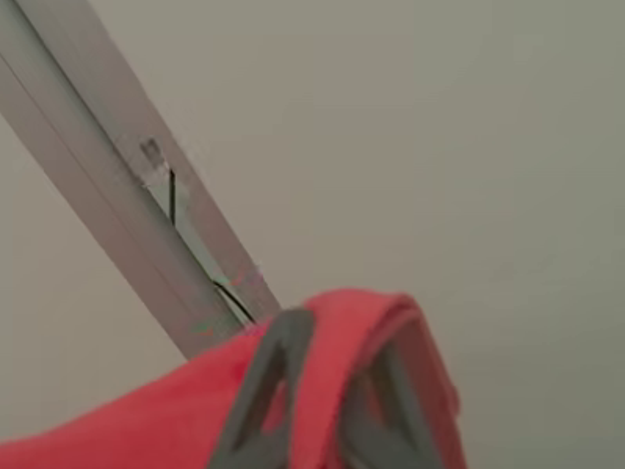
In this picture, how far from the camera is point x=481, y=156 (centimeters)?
38.7
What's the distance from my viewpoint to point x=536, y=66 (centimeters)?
36.7
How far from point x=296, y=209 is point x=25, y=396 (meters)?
0.206
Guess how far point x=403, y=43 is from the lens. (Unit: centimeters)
36.7
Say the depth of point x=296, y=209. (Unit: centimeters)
40.6
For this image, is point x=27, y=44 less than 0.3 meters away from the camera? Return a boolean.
False
